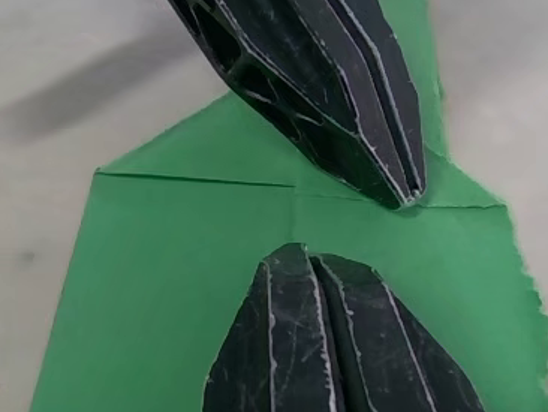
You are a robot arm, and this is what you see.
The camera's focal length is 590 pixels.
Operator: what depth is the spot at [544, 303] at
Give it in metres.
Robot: 0.104 metres
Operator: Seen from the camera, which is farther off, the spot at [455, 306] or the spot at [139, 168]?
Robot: the spot at [139, 168]
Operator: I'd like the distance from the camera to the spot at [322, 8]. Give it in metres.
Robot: 0.106 metres
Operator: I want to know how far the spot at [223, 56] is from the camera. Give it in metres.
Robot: 0.113 metres
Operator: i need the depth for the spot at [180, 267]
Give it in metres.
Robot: 0.112 metres
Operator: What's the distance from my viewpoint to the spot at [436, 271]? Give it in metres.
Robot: 0.108 metres
